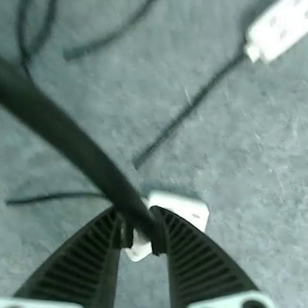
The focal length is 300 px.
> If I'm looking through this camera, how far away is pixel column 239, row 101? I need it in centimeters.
It's 24.3 cm away.
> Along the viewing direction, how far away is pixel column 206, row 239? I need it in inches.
Estimated at 4.0 in.
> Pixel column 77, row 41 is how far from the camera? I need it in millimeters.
It's roughly 250 mm from the lens.
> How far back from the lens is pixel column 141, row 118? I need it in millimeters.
That's 251 mm.
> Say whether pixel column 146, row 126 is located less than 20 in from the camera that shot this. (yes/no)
Yes
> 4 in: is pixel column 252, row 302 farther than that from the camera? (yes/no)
No
